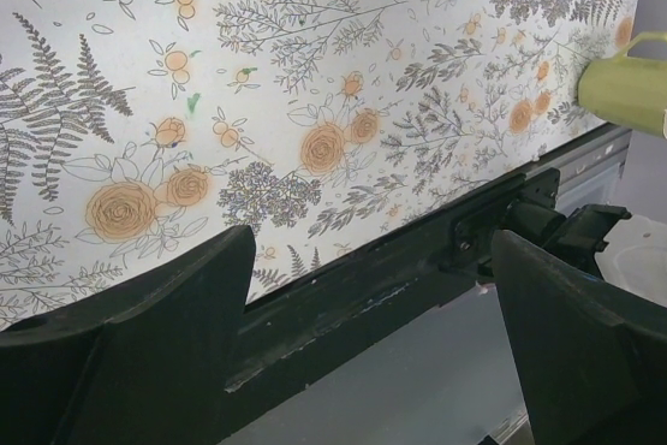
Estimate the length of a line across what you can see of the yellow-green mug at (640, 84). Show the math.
True size ≈ 10.4 cm
Endpoints: (628, 126), (656, 31)
Size in the image = √((656 − 628)² + (126 − 31)²) = 99 px
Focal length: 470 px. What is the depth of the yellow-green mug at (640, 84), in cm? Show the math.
Depth = focal length × true size / size in the image = 470 × 10.4 / 99 = 49.4 cm
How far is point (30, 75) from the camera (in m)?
0.24
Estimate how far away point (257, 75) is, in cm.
31.5
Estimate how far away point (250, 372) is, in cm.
40.5
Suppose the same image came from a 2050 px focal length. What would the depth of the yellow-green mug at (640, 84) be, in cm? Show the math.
Depth = focal length × true size / size in the image = 2050 × 10.4 / 99 = 215.4 cm
